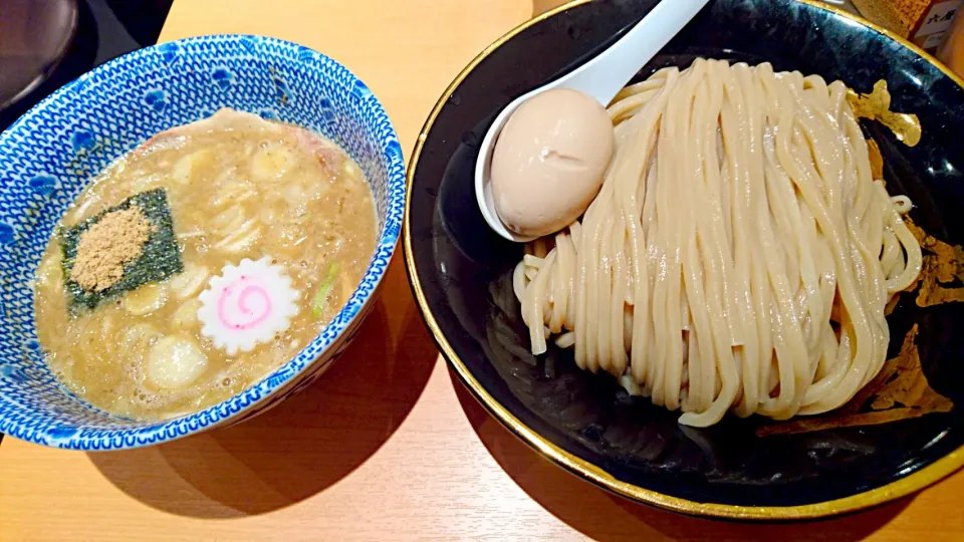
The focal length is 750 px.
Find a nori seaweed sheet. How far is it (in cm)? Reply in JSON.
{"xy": [137, 269], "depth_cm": 27.4}
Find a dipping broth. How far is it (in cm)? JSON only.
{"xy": [206, 260], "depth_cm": 27.5}
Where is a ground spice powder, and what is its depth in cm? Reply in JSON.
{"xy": [109, 248], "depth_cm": 27.7}
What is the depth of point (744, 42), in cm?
31.0
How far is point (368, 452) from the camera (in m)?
0.271
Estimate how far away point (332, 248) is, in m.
0.270
